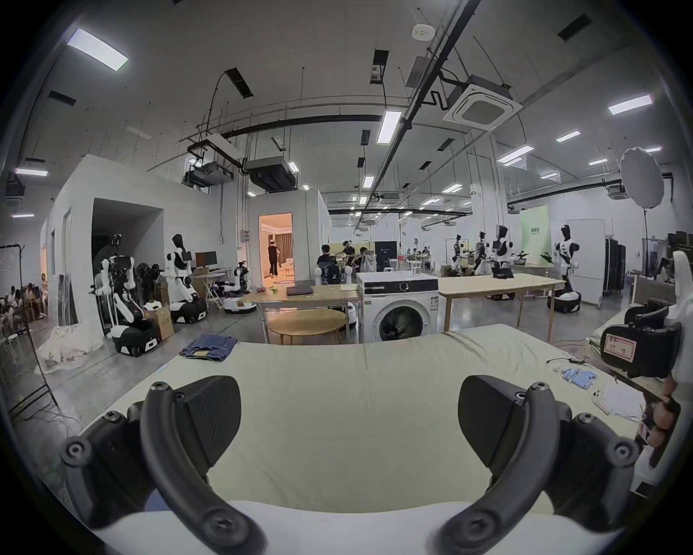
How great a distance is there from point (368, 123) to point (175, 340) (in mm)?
7266

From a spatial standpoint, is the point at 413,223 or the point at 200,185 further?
the point at 413,223

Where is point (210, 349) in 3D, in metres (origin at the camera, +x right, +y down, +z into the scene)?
(-0.692, 0.361, 0.859)

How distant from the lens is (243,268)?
3533mm

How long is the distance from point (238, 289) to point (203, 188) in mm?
4077

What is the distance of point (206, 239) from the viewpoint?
483.8cm

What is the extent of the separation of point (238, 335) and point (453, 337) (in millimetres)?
2612

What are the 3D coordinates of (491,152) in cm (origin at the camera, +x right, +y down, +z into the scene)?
(486.2, -422.9, 495.6)

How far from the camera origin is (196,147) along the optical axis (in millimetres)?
3084

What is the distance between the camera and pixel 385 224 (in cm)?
768.1

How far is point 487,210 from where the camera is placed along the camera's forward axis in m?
5.376

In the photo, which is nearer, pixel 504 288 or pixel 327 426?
pixel 327 426

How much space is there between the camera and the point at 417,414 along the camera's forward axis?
0.512 meters

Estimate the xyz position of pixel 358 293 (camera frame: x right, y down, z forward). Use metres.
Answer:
(0.091, 0.118, 1.613)

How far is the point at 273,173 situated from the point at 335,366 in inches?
212.07

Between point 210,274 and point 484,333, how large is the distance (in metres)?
4.908

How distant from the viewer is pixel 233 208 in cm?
529.8

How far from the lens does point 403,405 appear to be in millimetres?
565

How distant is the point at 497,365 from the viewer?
67.1 centimetres

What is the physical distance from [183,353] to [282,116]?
6050mm

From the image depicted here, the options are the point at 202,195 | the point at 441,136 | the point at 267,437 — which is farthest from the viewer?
the point at 441,136

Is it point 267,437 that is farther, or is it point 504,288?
point 504,288

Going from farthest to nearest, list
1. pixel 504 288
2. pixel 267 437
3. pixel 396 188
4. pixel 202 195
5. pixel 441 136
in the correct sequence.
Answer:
1. pixel 396 188
2. pixel 441 136
3. pixel 202 195
4. pixel 504 288
5. pixel 267 437
